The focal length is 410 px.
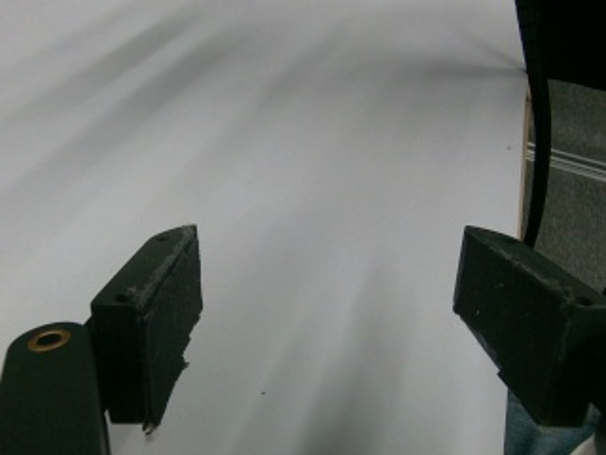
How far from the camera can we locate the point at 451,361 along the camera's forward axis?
14.9cm

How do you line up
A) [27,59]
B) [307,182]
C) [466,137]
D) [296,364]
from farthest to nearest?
[27,59] > [466,137] > [307,182] > [296,364]

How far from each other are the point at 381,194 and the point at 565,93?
162.4cm

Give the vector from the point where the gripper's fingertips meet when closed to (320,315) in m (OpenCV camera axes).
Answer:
(0.000, 0.026, 0.044)

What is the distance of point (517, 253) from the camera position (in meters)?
0.085

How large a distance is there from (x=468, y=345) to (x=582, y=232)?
1.126 meters

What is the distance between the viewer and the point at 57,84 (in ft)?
0.812

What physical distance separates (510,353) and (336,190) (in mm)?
129

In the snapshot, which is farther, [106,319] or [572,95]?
[572,95]

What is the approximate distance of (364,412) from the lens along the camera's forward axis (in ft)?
0.445

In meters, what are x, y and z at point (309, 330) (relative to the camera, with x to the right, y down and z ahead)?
(0.002, 0.038, 0.153)

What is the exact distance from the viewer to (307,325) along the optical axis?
155 millimetres

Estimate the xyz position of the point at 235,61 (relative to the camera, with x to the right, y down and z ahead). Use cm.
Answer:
(-4.5, -11.1, 27.3)

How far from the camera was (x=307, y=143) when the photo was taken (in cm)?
22.2

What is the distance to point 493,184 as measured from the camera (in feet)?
0.686

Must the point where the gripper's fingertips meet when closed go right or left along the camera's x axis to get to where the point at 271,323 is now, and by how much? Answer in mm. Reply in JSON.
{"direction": "left", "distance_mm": 19}

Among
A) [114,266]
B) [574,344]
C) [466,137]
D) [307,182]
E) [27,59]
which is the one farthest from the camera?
[27,59]

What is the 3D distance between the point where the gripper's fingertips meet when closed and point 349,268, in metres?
0.061

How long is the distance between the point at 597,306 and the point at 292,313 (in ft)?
0.348

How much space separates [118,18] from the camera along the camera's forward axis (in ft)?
1.002

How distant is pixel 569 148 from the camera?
4.190 ft

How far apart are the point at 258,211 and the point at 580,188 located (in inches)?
49.98

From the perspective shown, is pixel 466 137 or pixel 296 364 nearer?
pixel 296 364

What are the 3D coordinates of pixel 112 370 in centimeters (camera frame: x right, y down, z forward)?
(-3.2, 2.4, 6.9)

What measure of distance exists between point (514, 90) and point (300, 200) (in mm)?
173

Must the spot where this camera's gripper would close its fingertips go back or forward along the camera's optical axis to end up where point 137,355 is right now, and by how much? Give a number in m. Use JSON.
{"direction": "back", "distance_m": 0.045}
